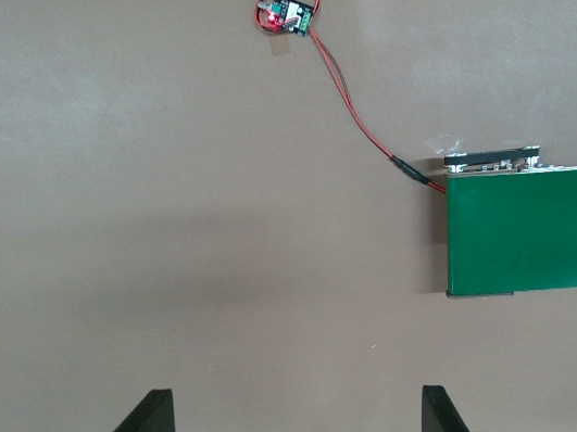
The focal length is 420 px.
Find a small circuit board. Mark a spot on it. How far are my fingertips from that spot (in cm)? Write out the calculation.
Where the fingertips would meet: pixel (300, 397), depth ≈ 16.4 cm
Small circuit board: pixel (293, 13), depth ≈ 50.4 cm
Ahead = object depth - fingertip depth = 50.4 - 16.4 = 34.0 cm
Right of the fingertips ≈ -3.0 cm
Down from the fingertips ≈ -33.3 cm
Distance = √(ahead² + right² + down²) = √(34.0² + (-3.0)² + (-33.3)²) = 47.7 cm
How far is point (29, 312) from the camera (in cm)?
62.7
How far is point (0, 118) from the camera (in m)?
0.556
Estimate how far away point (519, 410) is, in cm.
64.8
